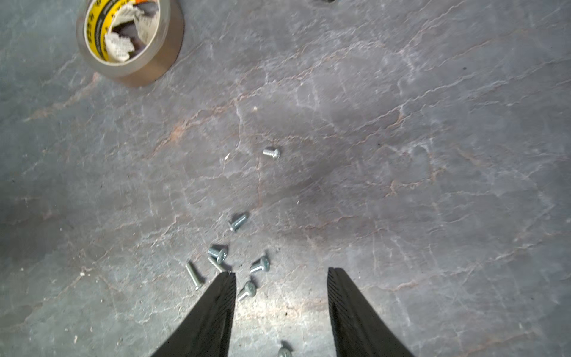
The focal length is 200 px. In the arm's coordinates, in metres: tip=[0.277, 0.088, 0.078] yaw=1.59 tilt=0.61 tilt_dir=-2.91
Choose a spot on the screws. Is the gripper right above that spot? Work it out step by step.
Screws: pixel (237, 222)
Where the gripper would land: (294, 250)
Offset right in the picture ≈ -0.048 m
Offset up in the picture ≈ 0.021 m
Picture right, in the arm's axes = (cos(yaw), sin(yaw)) = (cos(1.59), sin(1.59)) = (-0.019, 1.000)
Picture up, in the arm's axes = (-sin(yaw), cos(yaw)) = (-1.000, -0.019)
Move = offset right * picture right + offset up * picture up = -0.048 * (-0.019, 1.000) + 0.021 * (-1.000, -0.019) = (-0.020, -0.048) m
Goal = tip + move = (0.277, 0.088) + (-0.020, -0.048) = (0.257, 0.040) m
Length of the move = sqrt((-0.020)^2 + (-0.048)^2) = 0.052 m
Lined up (within 0.02 m)? 0.052 >= 0.02, so no
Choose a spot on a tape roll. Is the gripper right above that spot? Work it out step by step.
Tape roll: pixel (149, 71)
Where the gripper would land: (294, 250)
Offset right in the picture ≈ -0.135 m
Offset up in the picture ≈ 0.149 m
Picture right, in the arm's axes = (cos(yaw), sin(yaw)) = (cos(1.59), sin(1.59)) = (-0.019, 1.000)
Picture up, in the arm's axes = (-sin(yaw), cos(yaw)) = (-1.000, -0.019)
Move = offset right * picture right + offset up * picture up = -0.135 * (-0.019, 1.000) + 0.149 * (-1.000, -0.019) = (-0.146, -0.138) m
Goal = tip + move = (0.277, 0.088) + (-0.146, -0.138) = (0.131, -0.050) m
Length of the move = sqrt((-0.146)^2 + (-0.138)^2) = 0.201 m
Lined up (within 0.02 m)? 0.201 >= 0.02, so no
